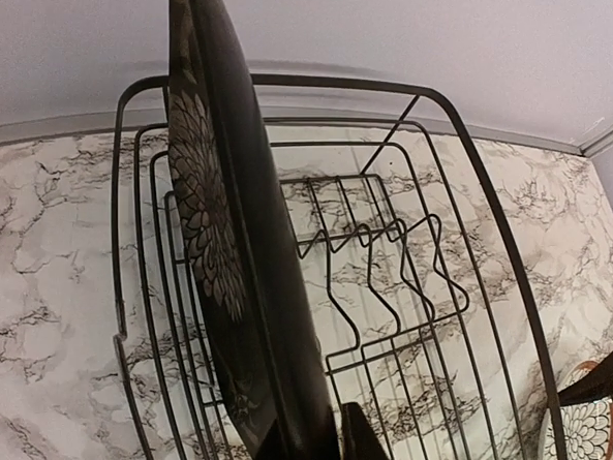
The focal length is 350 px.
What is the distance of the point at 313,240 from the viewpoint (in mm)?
304

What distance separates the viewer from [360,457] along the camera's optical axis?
2.46 inches

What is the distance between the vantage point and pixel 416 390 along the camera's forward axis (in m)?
0.28

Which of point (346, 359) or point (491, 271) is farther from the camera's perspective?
point (491, 271)

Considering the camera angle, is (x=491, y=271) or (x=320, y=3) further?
(x=491, y=271)

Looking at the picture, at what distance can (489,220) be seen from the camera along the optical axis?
0.39 metres

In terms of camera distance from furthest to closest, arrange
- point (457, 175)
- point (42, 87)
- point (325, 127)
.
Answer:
point (457, 175) → point (325, 127) → point (42, 87)

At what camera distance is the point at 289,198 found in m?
0.32

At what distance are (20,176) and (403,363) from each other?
387 mm

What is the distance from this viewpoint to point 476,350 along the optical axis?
31.8 centimetres

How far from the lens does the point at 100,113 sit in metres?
0.29

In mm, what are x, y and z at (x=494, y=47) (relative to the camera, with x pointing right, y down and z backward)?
(212, -210, -320)

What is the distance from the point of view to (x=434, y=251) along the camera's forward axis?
346 mm

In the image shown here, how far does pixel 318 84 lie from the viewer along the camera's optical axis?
8.99 inches

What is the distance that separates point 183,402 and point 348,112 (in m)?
0.34

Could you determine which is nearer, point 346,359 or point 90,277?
point 90,277

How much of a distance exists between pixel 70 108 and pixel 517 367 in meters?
0.56

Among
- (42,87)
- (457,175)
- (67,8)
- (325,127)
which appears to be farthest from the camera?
(457,175)

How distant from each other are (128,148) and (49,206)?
8.9 centimetres

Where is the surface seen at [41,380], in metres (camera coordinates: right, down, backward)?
(-0.200, 0.112, -0.194)

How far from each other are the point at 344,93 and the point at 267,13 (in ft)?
0.46

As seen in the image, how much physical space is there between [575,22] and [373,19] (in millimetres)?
259

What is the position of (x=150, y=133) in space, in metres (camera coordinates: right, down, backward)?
(-0.145, -0.089, -0.295)
